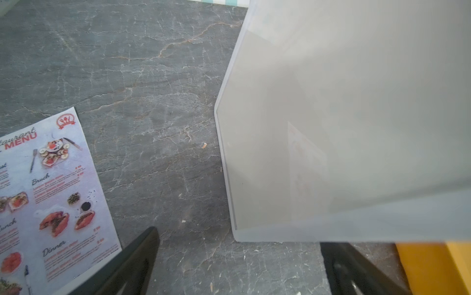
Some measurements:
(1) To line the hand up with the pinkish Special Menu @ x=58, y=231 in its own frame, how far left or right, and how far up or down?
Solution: To center the pinkish Special Menu @ x=58, y=231 on the tool axis, the gripper moves 0.189 m left and 0.068 m down.
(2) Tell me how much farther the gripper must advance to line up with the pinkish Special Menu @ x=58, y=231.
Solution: In the pointing direction, the distance still to close between the jaws and the pinkish Special Menu @ x=58, y=231 is 0.053 m.
